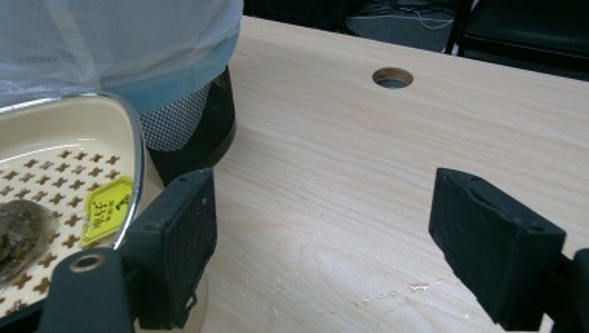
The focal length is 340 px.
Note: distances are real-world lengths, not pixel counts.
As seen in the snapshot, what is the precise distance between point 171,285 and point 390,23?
2.17 meters

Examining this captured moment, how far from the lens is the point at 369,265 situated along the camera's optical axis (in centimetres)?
24.4

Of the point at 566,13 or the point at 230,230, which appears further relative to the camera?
the point at 566,13

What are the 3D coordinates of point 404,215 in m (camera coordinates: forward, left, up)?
(0.274, -0.090, -0.040)

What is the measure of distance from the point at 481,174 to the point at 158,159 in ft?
0.93

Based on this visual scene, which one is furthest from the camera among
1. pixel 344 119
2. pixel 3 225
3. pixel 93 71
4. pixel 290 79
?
pixel 290 79

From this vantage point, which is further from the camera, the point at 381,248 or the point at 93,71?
the point at 381,248

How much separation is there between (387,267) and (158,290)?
206mm

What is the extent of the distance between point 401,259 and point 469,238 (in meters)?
0.17

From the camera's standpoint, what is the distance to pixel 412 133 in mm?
342

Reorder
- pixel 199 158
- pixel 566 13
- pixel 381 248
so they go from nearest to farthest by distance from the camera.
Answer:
pixel 381 248, pixel 199 158, pixel 566 13

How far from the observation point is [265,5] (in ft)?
6.44

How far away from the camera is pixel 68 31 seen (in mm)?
173

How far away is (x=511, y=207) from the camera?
2.96 inches

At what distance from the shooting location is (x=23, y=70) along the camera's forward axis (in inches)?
7.28

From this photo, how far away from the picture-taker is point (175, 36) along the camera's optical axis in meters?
0.21

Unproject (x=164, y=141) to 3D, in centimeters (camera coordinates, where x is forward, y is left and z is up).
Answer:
(27.8, 10.8, 2.1)

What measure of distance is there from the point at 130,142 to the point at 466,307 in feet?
0.76

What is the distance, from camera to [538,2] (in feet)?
3.41

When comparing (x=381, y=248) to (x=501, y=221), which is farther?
(x=381, y=248)

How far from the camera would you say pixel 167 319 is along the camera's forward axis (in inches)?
2.70

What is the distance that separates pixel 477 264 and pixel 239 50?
1.559 feet

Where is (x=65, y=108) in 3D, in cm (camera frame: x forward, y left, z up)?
(19.5, 13.5, 3.4)
